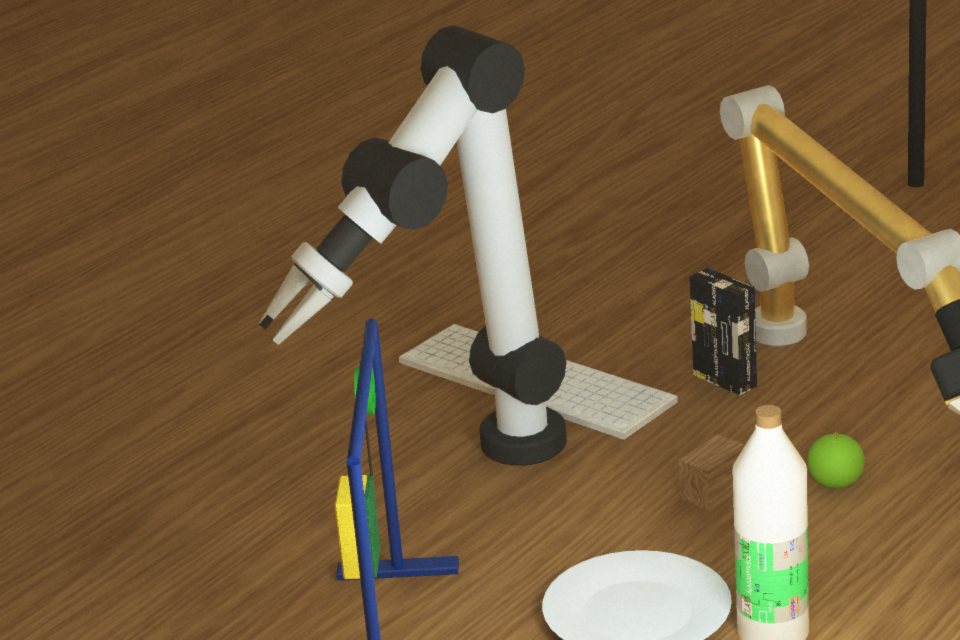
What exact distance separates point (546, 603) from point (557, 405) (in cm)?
51.8

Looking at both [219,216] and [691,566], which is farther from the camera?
[219,216]

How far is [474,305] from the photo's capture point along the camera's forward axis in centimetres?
375.4

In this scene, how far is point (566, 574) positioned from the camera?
3004 millimetres

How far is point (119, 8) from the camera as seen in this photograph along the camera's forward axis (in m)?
5.214

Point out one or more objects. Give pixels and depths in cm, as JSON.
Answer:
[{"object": "box", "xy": [723, 331], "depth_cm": 340.0}, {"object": "block", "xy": [709, 472], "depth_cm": 312.4}]

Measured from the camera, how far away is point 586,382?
11.358ft

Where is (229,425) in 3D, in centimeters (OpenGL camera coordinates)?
(-37.2, -15.7, -346.0)

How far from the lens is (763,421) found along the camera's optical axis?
274.0cm

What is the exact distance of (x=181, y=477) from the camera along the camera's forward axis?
333.3 centimetres

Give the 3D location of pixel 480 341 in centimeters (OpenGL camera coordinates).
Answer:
(0.1, -3.0, -327.7)

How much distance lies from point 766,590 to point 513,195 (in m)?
0.659

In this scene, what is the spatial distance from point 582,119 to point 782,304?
0.994m

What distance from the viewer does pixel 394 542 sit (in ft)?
9.974

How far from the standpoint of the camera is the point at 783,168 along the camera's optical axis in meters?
4.149

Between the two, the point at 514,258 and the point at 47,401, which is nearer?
the point at 514,258

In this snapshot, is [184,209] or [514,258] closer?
[514,258]

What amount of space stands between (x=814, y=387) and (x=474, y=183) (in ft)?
2.156
